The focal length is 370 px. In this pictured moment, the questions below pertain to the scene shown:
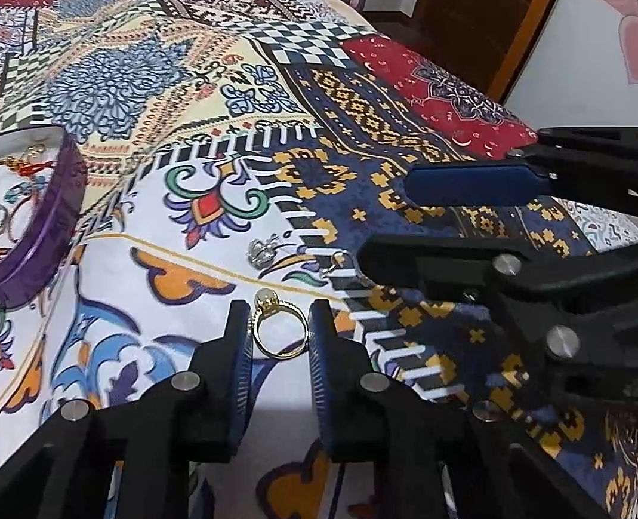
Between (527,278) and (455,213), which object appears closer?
(527,278)

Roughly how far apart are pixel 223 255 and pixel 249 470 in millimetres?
82

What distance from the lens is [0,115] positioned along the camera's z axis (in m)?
0.186

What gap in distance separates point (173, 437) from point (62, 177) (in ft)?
0.491

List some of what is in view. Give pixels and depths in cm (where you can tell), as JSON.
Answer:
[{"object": "round purple tin", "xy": [14, 208], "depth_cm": 13.9}, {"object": "small silver ring", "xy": [262, 249]}, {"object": "gold ring", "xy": [280, 324]}, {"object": "patchwork-print bedspread", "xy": [138, 86], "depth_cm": 21.2}]

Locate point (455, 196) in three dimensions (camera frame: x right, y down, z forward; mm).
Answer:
(53, -23, 133)

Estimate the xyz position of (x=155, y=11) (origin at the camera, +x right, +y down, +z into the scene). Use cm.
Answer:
(-17.2, -26.4, 29.9)

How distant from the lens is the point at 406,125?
9.66 inches

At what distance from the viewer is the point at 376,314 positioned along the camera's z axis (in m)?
0.134

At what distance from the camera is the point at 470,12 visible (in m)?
1.452

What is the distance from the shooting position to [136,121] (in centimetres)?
19.2

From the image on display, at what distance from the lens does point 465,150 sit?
0.776 ft

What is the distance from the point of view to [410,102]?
0.880 ft

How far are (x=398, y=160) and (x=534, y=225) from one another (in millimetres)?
100

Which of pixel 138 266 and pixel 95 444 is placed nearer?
pixel 95 444

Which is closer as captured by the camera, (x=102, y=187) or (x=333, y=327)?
(x=333, y=327)

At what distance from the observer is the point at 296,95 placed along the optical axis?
224 mm

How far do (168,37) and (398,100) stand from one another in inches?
7.75
